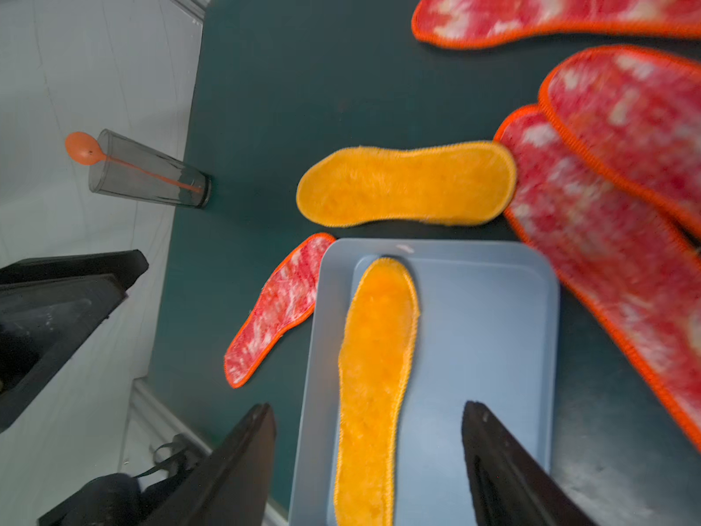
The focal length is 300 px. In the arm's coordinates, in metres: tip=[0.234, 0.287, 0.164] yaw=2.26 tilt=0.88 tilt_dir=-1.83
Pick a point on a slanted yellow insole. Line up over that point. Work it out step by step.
Slanted yellow insole: pixel (379, 338)
Spot straight below the gripper: (482, 370)
Offset right in the image ≈ -0.081 m
Offset up in the image ≈ 0.019 m
Image right, in the arm's axes = (cos(yaw), sin(yaw)) = (cos(2.26), sin(2.26)) = (-0.636, 0.772)
Image up, in the arm's axes = (-sin(yaw), cos(yaw)) = (-0.772, -0.636)
Move = offset right · image right + offset up · image up = -0.081 · (-0.636, 0.772) + 0.019 · (-0.772, -0.636) = (0.037, -0.075) m
Goal = tip + move = (0.234, 0.287) + (0.037, -0.075) = (0.271, 0.212) m
Length of the move = √(0.037² + (-0.075)²) = 0.084 m
Lined up to begin with (within 0.02 m)? 0.084 ≥ 0.02, so no
